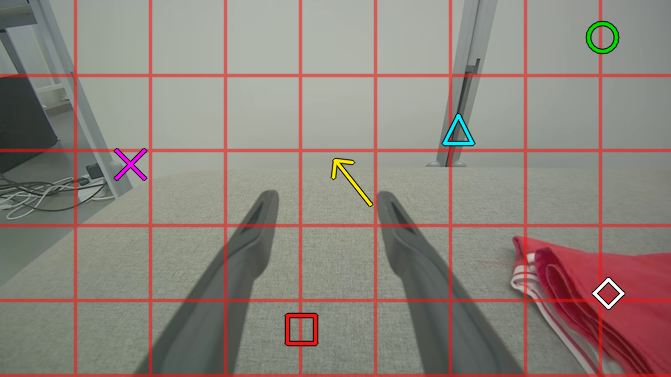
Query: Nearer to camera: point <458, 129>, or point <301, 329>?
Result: Point <301, 329>.
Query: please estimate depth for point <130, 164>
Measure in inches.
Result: 32.2 in.
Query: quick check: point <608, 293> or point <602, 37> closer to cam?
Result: Point <608, 293>.
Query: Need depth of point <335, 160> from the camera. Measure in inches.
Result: 29.6 in.
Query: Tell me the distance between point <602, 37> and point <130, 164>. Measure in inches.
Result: 52.8 in.
